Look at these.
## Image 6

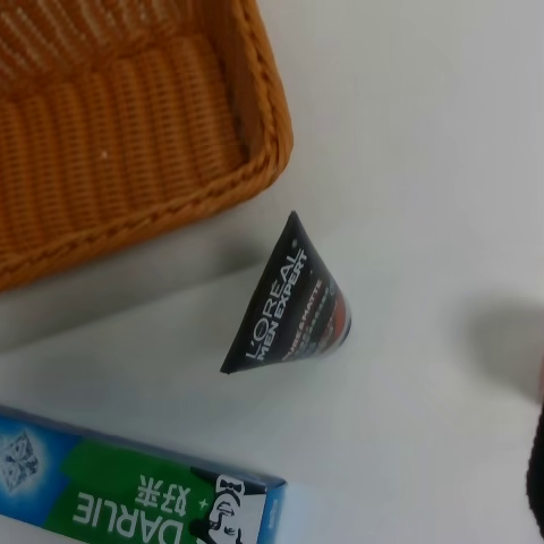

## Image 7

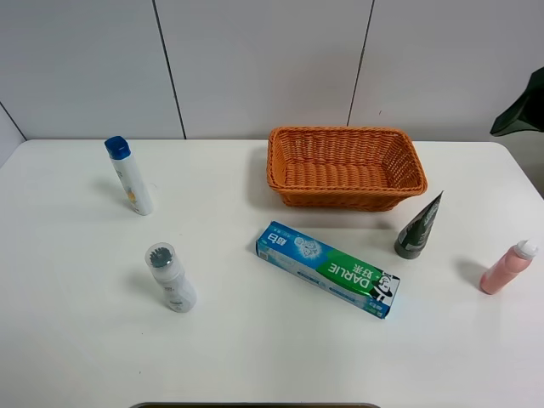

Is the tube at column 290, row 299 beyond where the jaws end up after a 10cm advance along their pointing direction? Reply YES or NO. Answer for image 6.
YES
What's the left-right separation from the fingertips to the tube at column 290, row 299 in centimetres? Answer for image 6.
right by 1.8cm
